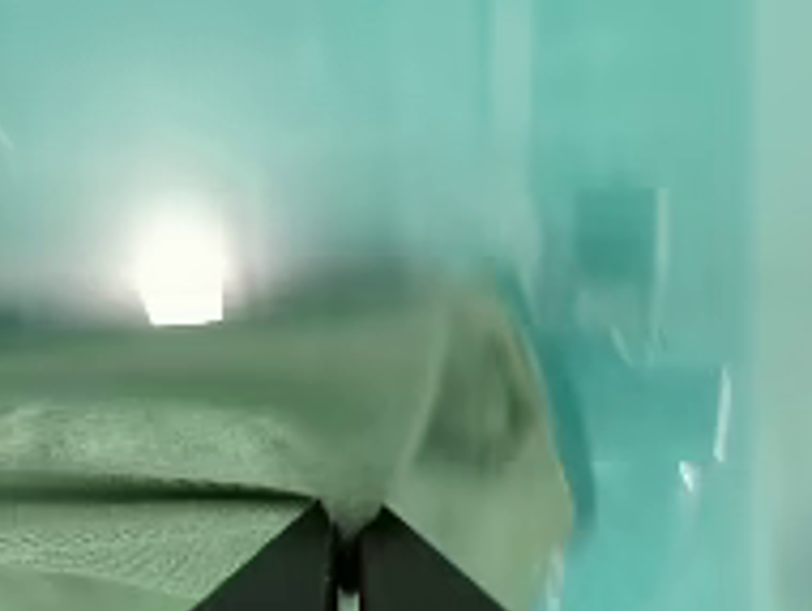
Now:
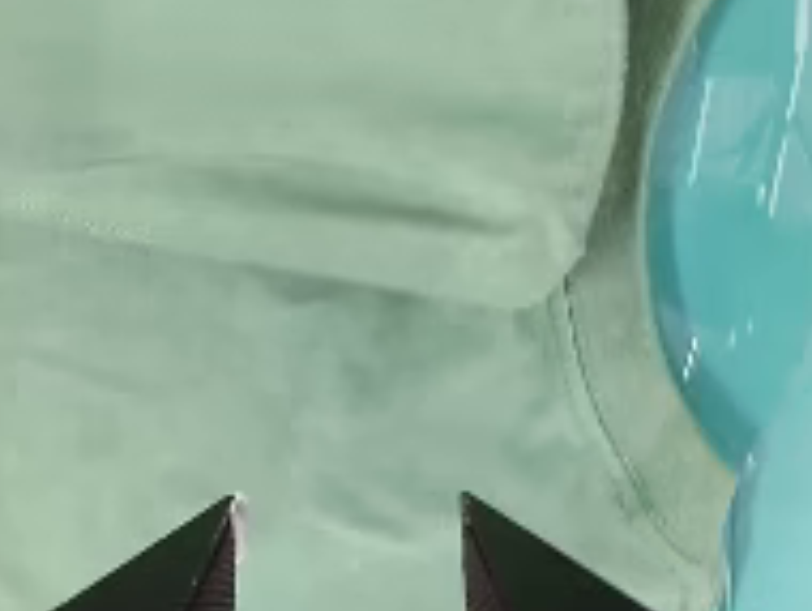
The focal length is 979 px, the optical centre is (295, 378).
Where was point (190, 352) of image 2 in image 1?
out of view
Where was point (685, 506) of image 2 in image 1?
out of view
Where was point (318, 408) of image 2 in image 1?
out of view
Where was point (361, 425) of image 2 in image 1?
out of view
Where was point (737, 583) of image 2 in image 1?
out of view
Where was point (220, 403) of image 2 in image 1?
out of view
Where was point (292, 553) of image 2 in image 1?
out of view
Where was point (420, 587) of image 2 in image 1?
out of view
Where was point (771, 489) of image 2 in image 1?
out of view
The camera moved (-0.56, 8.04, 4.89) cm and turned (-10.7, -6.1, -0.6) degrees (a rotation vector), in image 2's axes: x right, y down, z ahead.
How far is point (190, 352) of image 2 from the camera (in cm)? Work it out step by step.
Same point in image 1: out of view, so can't triangulate
Depth ≈ 27.2 cm
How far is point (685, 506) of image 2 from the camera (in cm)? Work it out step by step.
Same point in image 1: out of view, so can't triangulate
Depth ≈ 24.0 cm
